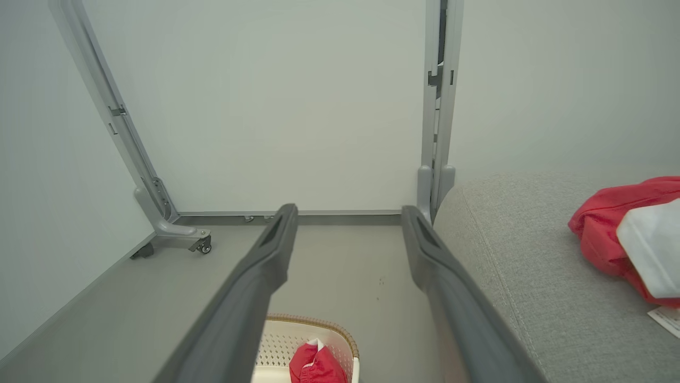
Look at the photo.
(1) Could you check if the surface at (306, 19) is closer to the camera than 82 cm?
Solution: Yes
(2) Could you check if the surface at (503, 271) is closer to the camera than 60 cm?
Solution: Yes
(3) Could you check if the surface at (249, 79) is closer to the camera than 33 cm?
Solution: No
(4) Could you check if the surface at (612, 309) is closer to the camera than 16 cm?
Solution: No
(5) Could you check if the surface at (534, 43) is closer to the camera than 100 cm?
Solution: Yes
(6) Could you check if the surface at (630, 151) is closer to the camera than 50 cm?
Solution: No
